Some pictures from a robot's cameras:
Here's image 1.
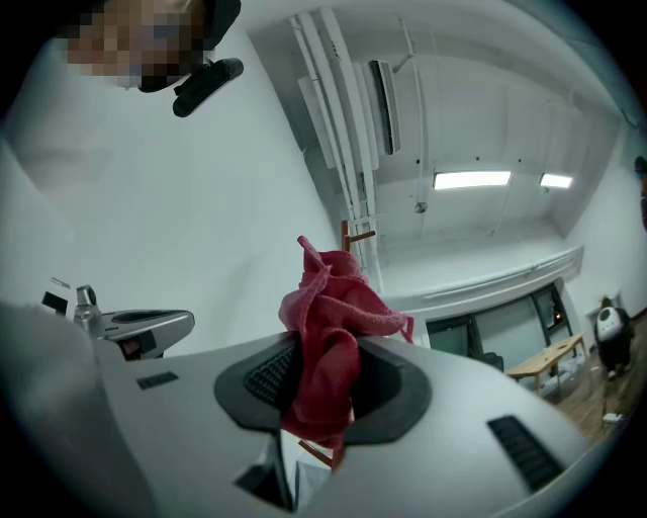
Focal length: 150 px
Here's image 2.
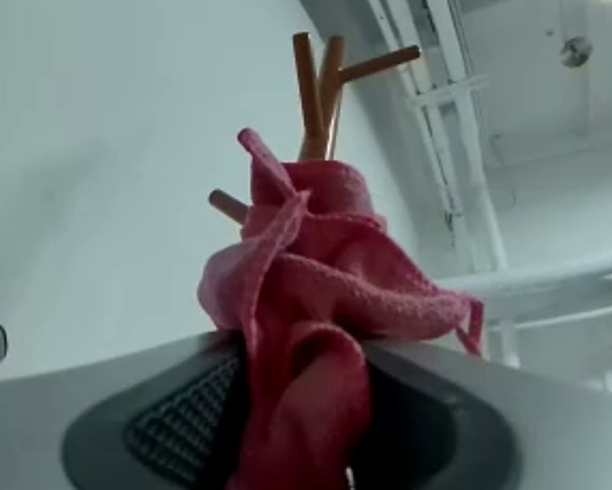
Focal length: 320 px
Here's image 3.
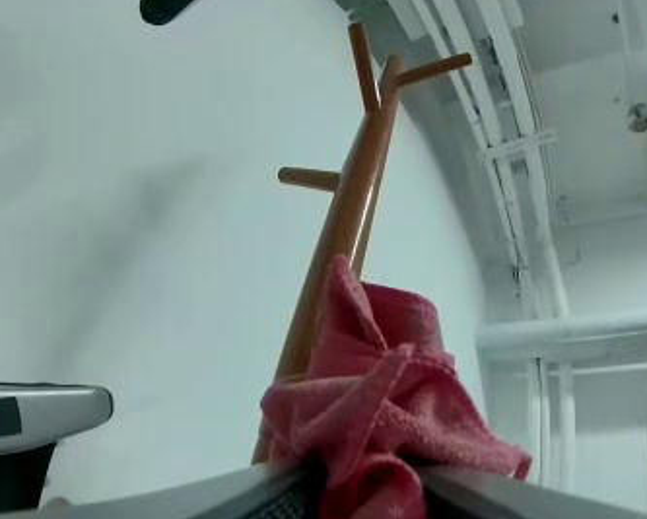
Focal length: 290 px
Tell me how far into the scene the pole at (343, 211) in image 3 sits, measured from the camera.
around 0.19 metres
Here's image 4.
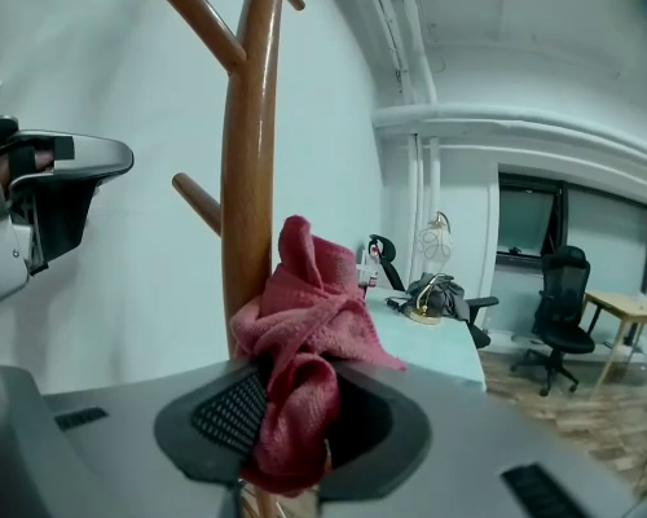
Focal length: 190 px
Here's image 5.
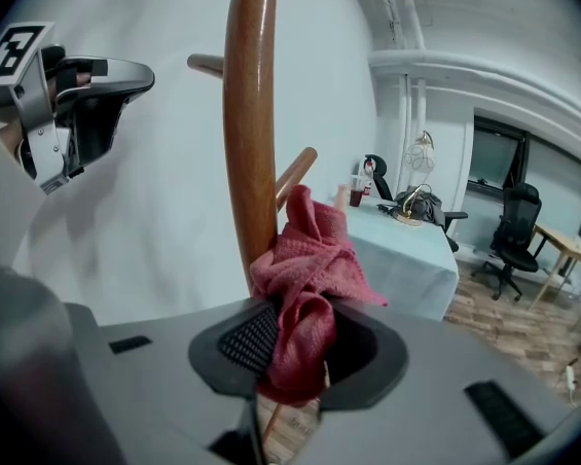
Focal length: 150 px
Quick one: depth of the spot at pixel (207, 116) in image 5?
around 0.27 metres
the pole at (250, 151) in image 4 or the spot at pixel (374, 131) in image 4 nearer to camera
the pole at (250, 151) in image 4
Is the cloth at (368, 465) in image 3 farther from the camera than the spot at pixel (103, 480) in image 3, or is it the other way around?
the spot at pixel (103, 480) in image 3
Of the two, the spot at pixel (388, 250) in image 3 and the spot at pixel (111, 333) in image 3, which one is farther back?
the spot at pixel (388, 250) in image 3
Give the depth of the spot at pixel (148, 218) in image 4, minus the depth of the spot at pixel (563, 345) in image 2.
-1.30 metres
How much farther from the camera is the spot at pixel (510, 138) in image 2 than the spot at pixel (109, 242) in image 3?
1.74 metres
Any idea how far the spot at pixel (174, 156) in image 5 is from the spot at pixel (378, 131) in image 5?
around 1.93 metres
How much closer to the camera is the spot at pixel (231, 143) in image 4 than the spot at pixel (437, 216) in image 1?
1.94 metres
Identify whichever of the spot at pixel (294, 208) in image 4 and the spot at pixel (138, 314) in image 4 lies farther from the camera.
the spot at pixel (294, 208) in image 4
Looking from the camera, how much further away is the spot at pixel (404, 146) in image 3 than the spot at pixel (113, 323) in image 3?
around 0.88 metres
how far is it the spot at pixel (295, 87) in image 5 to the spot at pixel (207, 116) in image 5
around 0.36 metres
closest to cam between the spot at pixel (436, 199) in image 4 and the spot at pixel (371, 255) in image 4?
the spot at pixel (371, 255) in image 4
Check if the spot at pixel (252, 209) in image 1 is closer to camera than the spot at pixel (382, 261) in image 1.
yep
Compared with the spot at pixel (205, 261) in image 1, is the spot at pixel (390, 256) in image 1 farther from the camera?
yep
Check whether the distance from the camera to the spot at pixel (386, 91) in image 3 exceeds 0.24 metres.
yep
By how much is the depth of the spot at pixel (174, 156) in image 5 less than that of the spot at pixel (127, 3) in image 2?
0.13 metres
